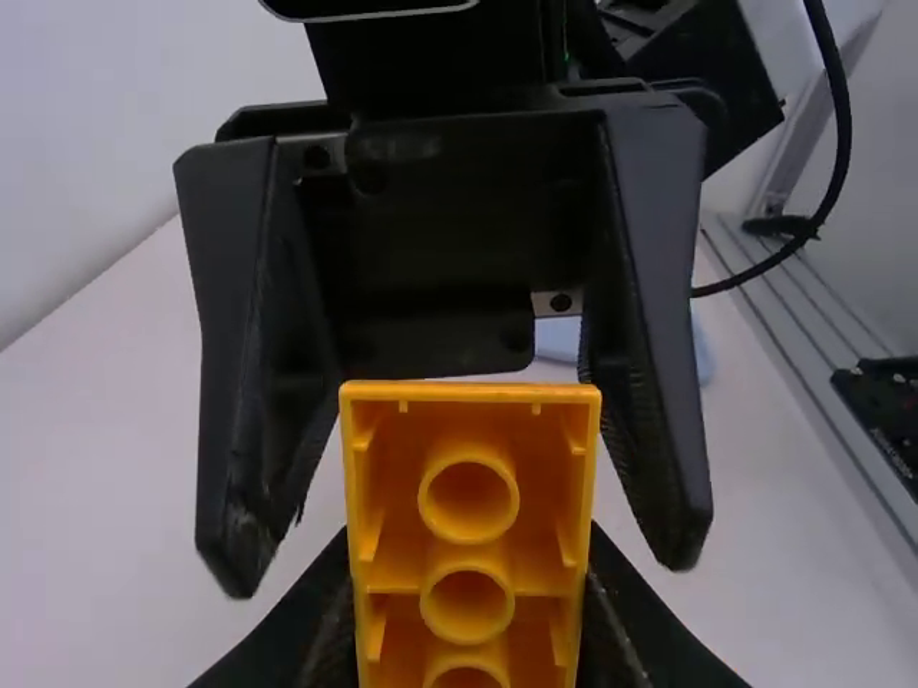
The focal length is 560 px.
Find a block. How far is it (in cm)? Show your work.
Pixel: (469, 561)
Endpoints: (349, 535), (588, 535)
Span in pixels = 588 - 349 = 239 px
Real span ≈ 3.1 cm
Depth = focal length · real span / span in pixels = 560 · 3.1 / 239 = 7.3 cm
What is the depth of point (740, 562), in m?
0.370
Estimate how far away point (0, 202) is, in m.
0.421
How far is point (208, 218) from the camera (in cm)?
9.6
